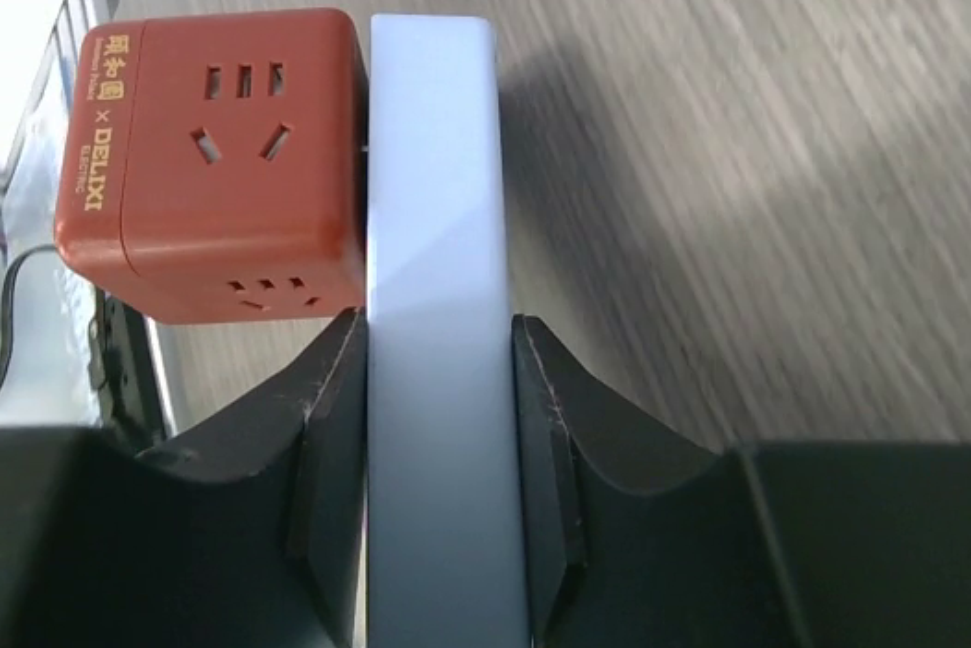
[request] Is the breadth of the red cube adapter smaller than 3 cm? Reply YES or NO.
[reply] NO
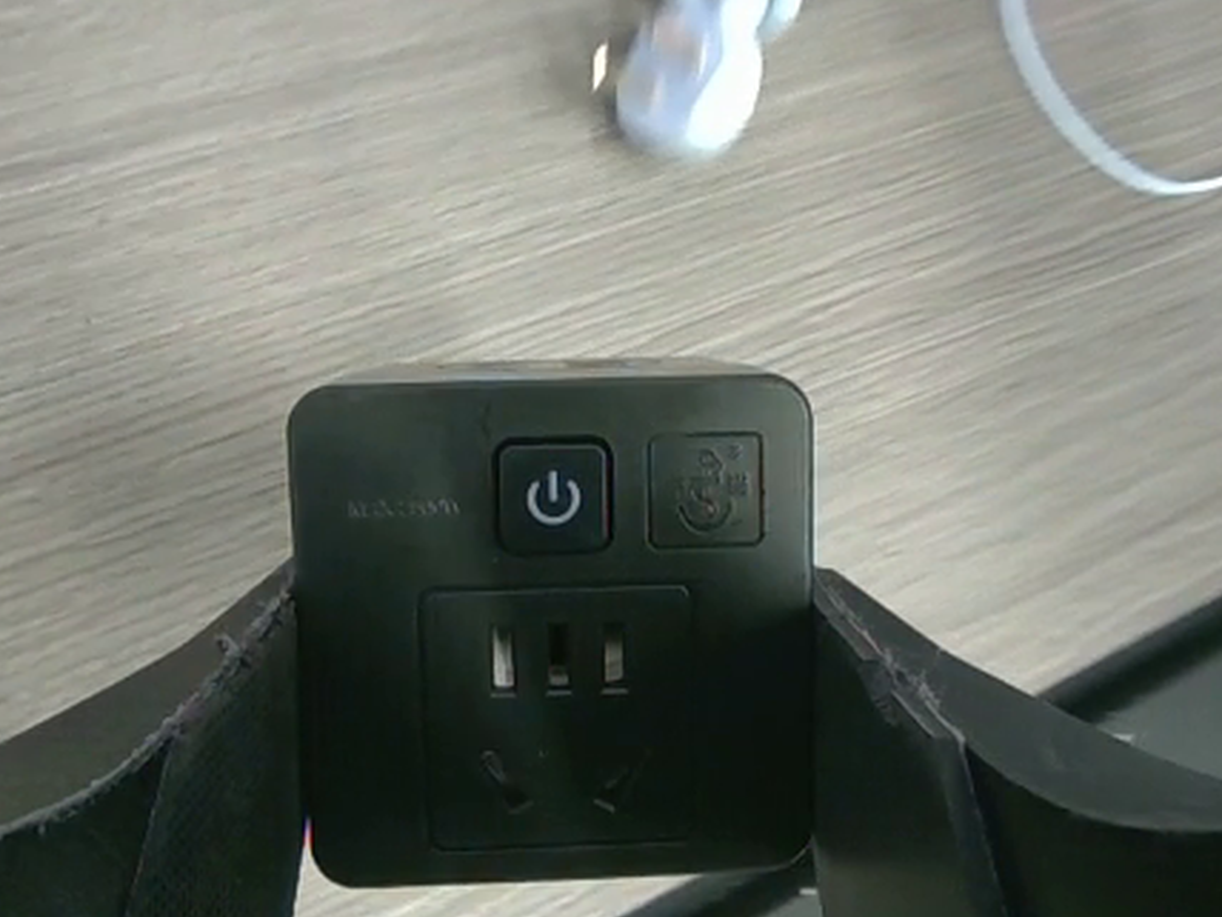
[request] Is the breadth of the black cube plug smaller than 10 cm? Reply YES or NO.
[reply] YES
